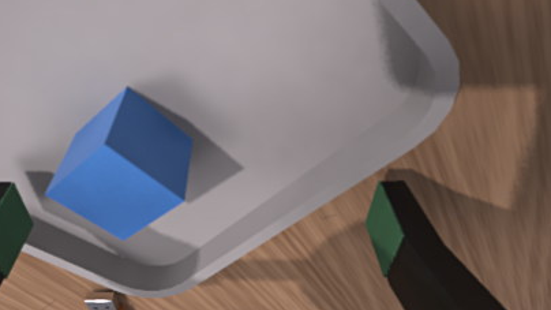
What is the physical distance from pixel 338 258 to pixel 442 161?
57 millimetres

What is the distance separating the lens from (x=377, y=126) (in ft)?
0.377

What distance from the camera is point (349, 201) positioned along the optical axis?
141mm

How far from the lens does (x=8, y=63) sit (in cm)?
9.4

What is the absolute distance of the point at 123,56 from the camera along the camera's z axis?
0.095 m

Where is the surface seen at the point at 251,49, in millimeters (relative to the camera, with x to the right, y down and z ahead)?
(-6, -26, 98)

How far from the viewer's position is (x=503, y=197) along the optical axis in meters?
0.145

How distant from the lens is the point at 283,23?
94 millimetres

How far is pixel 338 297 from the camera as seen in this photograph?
183 millimetres

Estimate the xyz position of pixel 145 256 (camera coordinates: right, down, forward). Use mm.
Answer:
(-51, 40, 150)

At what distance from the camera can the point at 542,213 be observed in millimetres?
152

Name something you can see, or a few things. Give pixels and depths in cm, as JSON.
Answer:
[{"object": "tray", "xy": [165, 27], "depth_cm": 9.2}, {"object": "cube", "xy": [124, 167], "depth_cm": 8.7}]

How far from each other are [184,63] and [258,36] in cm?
2.0
